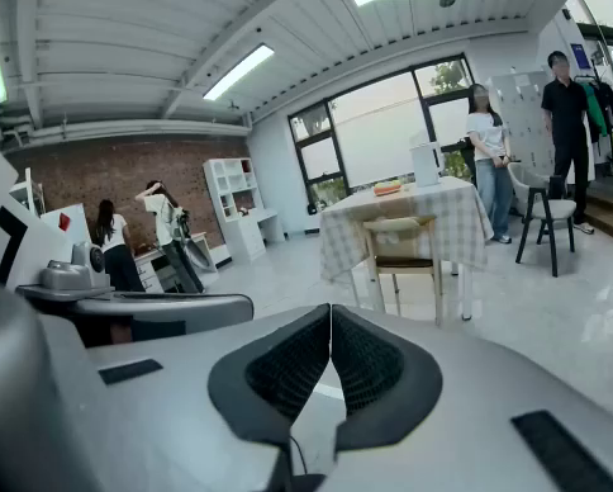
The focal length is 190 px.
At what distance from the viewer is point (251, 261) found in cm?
331.0

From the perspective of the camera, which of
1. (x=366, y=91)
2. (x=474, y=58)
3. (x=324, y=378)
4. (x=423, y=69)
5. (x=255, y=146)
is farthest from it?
(x=255, y=146)

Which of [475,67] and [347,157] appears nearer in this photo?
[475,67]

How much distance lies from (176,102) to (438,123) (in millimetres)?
4066

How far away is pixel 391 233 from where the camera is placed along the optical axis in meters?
0.946

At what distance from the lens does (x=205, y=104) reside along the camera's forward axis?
2644 millimetres

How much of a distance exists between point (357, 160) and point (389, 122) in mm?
903

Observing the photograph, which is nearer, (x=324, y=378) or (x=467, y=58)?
(x=324, y=378)

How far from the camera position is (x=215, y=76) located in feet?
6.575

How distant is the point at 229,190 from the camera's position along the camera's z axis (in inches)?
136.34

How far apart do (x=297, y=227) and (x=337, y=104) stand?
2.645 meters

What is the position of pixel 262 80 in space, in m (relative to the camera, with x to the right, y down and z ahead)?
(-0.815, -2.650, 2.434)

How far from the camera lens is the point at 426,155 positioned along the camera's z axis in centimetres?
89.3

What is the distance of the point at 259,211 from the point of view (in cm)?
399.8

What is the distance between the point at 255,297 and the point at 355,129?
10.396 feet

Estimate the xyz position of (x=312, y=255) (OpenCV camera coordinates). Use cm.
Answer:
(8.0, 13.9, 277.1)

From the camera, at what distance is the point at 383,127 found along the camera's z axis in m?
2.739

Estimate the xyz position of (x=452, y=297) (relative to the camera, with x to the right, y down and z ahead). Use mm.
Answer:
(980, 389, 1086)

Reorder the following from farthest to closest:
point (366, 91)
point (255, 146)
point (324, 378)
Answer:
1. point (255, 146)
2. point (366, 91)
3. point (324, 378)

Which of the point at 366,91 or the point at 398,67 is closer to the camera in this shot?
the point at 398,67

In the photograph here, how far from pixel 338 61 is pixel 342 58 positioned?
0.092m

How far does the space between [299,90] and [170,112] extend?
2256mm

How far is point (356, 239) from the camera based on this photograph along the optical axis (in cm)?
106.1
